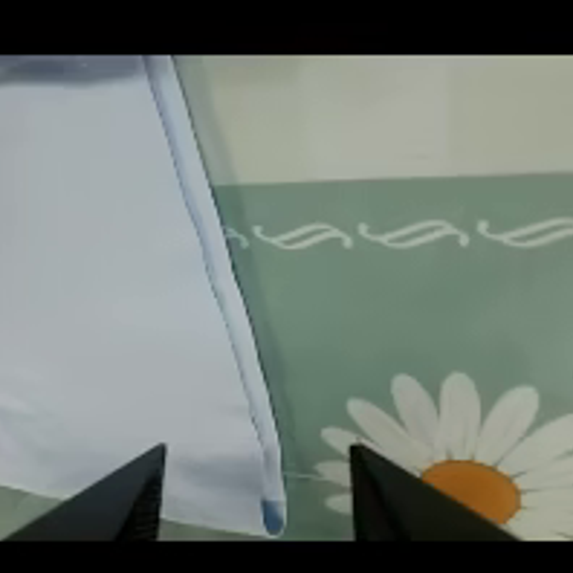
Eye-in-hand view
The z-distance from the camera to the spot at pixel <261, 82> is 19.6 cm.
The estimated depth of the spot at pixel <172, 423> from the camera is 28.6 cm.
The range from the camera to the spot at pixel <189, 134> is 21.0 cm.
Along the camera's viewing axis, the spot at pixel <377, 426> is 25.2 cm out.
Judging by eye, the spot at pixel <360, 421> is 25.3 cm from the camera.
Between the spot at pixel <374, 180> and the spot at pixel <282, 441>, the greater distance from the camera belongs to the spot at pixel <282, 441>.
A straight line from the spot at pixel <377, 426> to the spot at pixel <374, 180> would be 9.9 cm long.
